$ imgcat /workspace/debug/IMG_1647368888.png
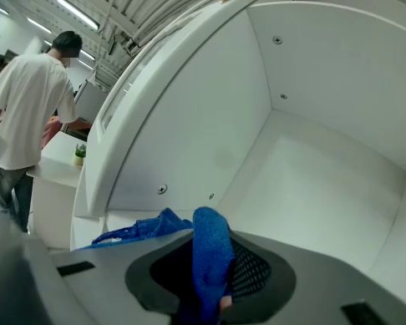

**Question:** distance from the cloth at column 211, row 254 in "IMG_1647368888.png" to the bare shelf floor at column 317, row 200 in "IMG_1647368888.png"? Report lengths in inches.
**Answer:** Roughly 9.9 inches in a straight line.

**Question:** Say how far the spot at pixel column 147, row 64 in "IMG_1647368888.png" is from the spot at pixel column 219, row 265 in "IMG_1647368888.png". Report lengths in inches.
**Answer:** It comes to 8.4 inches.

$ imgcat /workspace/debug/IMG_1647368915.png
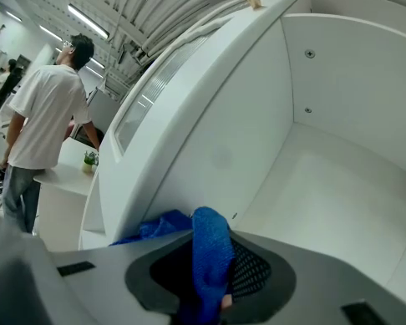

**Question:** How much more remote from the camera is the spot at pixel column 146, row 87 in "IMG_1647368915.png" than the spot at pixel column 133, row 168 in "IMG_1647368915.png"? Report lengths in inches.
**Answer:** It's 5.7 inches farther away.

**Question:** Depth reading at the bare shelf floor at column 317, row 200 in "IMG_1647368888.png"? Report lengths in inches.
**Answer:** Looks like 7.4 inches.

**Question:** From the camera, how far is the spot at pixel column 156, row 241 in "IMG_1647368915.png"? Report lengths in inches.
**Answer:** Estimated at 3.0 inches.

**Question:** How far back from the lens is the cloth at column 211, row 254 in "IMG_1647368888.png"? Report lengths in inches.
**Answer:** Maybe 3.0 inches.

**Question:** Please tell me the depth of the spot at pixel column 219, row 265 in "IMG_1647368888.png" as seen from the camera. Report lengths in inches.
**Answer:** Roughly 2.8 inches.

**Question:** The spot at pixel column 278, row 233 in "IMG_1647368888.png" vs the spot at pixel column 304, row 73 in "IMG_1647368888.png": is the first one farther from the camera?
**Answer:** Yes

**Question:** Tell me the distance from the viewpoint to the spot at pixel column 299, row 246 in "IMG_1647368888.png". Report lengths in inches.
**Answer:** Roughly 7.1 inches.

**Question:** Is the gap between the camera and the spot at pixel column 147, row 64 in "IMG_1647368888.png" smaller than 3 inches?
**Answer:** No

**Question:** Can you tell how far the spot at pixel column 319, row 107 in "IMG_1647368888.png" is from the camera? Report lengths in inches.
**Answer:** About 7.1 inches.

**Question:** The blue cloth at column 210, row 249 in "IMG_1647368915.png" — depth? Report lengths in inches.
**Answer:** It's about 3.0 inches away.

